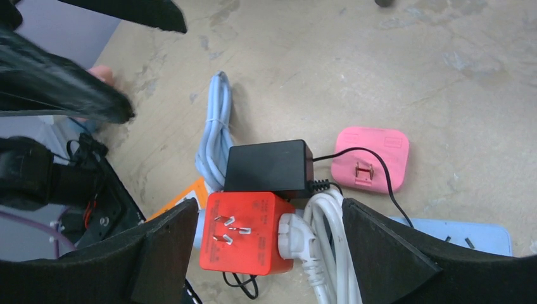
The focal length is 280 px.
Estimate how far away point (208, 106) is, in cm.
31.1
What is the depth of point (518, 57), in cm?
22.6
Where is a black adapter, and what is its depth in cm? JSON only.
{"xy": [271, 166], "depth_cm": 22.6}
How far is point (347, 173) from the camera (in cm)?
25.3
